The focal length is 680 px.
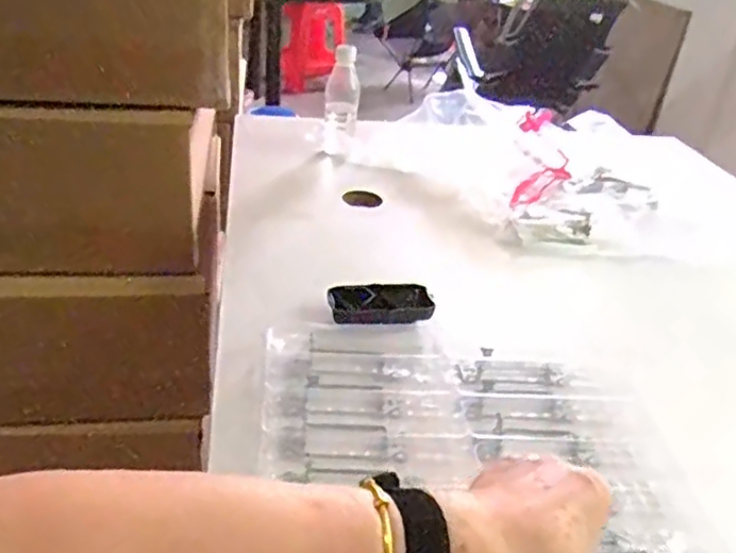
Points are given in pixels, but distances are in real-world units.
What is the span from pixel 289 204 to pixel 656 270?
1.637 feet

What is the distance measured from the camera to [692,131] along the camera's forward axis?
2.542 metres

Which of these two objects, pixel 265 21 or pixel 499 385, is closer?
pixel 499 385

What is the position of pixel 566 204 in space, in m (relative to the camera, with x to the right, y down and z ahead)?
(0.293, -0.106, 1.005)

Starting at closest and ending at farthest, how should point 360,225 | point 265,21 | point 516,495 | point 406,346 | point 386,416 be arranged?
point 516,495 → point 386,416 → point 406,346 → point 360,225 → point 265,21

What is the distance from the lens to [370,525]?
309 mm

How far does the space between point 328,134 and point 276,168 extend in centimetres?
11.3

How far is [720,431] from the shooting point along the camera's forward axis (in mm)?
671

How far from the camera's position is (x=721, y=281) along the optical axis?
35.07 inches

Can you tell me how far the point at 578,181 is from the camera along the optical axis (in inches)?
41.36

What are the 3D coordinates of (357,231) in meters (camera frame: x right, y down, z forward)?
(-0.014, -0.061, 0.912)

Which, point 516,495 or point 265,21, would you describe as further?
point 265,21

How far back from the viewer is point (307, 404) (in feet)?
1.963

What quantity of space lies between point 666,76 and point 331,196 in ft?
6.933

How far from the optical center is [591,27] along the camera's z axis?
2.347 metres

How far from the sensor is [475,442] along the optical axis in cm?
54.8

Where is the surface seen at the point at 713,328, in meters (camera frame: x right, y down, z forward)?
(0.409, 0.061, 0.806)

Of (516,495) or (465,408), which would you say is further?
(465,408)

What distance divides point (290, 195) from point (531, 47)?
171.0 centimetres

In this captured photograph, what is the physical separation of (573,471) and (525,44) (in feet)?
7.352

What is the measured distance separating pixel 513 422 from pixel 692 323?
0.341m

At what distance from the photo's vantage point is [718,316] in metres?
0.823

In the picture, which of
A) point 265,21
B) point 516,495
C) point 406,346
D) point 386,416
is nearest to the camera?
point 516,495
